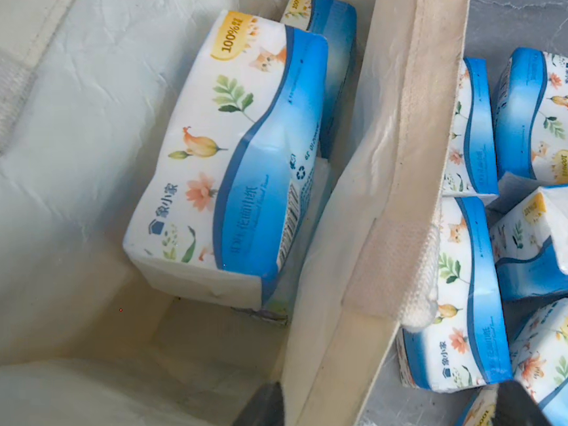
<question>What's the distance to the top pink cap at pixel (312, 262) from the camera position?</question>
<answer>The camera can't see the top pink cap from here.</answer>
<question>At what distance from the camera does the top pack at pixel (228, 152) appear?</question>
<answer>22.7 cm</answer>
